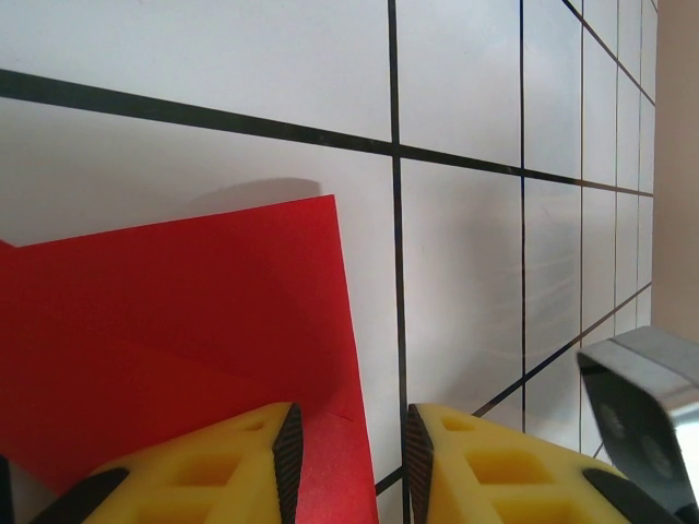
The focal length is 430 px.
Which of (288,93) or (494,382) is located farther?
(494,382)

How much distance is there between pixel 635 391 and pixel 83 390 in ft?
0.386

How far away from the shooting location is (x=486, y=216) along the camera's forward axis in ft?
0.576

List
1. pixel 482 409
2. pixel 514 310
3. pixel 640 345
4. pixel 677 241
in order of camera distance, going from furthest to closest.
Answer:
pixel 677 241 → pixel 514 310 → pixel 482 409 → pixel 640 345

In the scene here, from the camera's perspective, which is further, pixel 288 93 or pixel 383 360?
pixel 383 360

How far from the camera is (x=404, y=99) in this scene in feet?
0.434

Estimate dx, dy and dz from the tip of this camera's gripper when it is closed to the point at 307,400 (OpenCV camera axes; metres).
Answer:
(-0.010, -0.004, 0.004)

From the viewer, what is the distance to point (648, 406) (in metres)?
0.101

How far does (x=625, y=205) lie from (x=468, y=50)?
29.7 centimetres

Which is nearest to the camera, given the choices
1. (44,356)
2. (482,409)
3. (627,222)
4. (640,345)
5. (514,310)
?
(44,356)

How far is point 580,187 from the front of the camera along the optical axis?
0.901 feet

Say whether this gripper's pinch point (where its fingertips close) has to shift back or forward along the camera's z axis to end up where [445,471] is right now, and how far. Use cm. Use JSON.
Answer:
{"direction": "back", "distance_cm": 3.0}

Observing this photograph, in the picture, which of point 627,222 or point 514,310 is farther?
point 627,222

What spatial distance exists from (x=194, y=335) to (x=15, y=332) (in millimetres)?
26

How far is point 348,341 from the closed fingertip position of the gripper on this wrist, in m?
0.020

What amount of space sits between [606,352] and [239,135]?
0.113 metres

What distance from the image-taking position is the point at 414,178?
0.450ft

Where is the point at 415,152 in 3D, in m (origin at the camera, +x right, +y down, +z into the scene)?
(0.022, -0.036, 0.137)

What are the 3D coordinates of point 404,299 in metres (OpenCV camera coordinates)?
(0.018, 0.011, 0.135)

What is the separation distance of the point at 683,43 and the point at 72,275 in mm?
678

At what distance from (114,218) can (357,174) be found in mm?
64

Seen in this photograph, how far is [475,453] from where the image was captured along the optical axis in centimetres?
7.0

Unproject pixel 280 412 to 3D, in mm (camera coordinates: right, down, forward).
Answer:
(-13, 29, 85)

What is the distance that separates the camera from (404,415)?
0.137 meters

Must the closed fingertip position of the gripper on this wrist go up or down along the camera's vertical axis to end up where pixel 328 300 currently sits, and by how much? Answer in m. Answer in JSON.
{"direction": "up", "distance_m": 0.026}

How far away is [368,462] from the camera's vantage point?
115 mm

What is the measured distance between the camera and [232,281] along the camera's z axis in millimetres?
82
